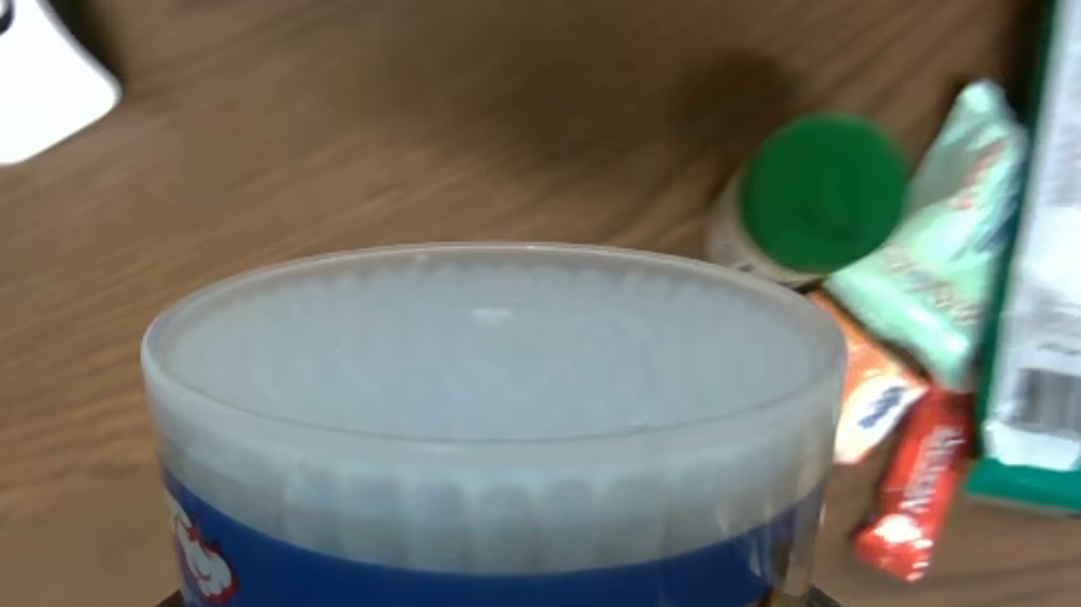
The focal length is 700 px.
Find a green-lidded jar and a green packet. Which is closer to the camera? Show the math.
Green-lidded jar: at (811, 204), depth ≈ 29.6 cm
Green packet: at (915, 290), depth ≈ 34.5 cm
Compare the depths: 29.6 < 34.5
Answer: green-lidded jar
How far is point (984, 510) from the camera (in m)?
0.364
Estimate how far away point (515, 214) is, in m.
0.392
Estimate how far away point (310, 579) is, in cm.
6.5
